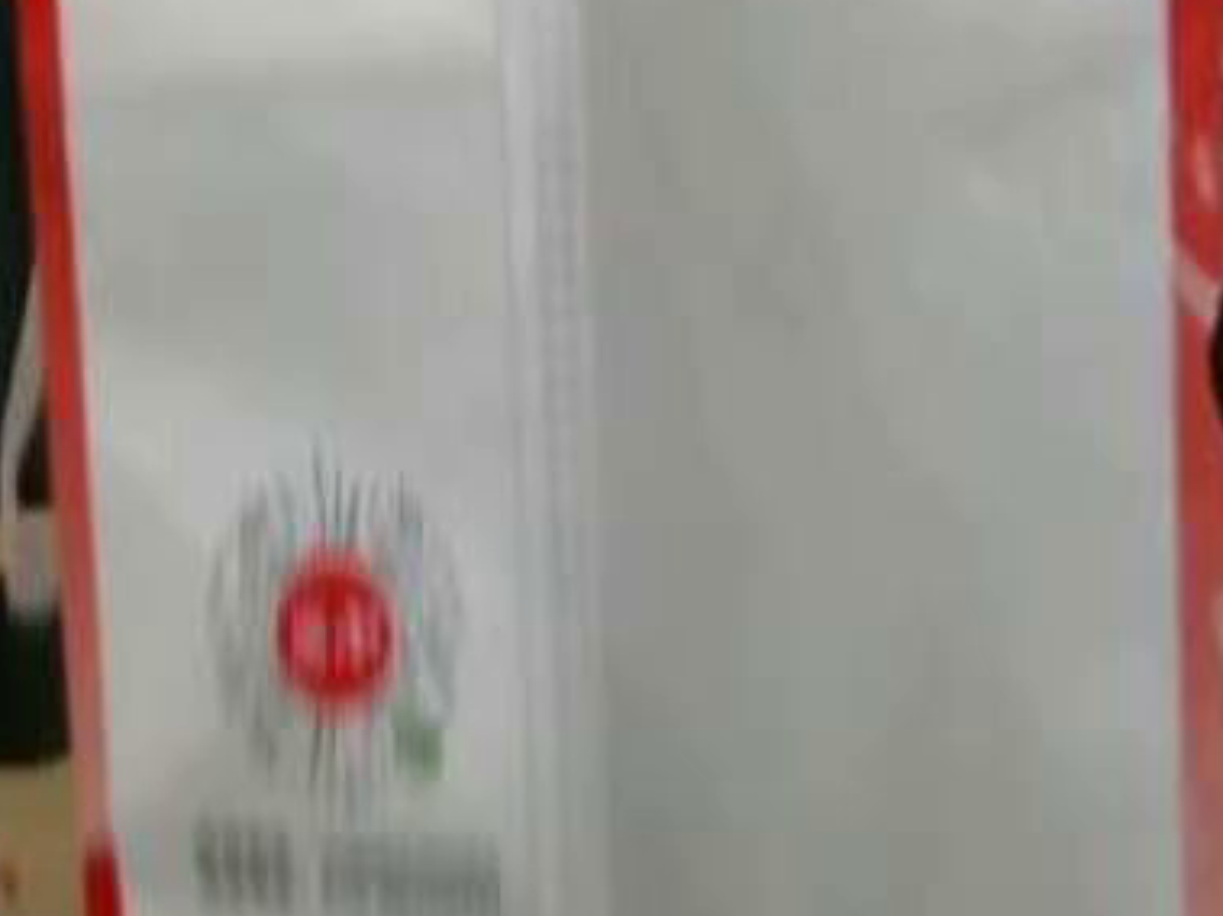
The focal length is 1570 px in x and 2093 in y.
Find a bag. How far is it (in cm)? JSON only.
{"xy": [617, 530], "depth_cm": 23.7}
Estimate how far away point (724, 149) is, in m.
0.223
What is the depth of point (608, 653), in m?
0.240
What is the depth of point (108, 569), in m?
0.267
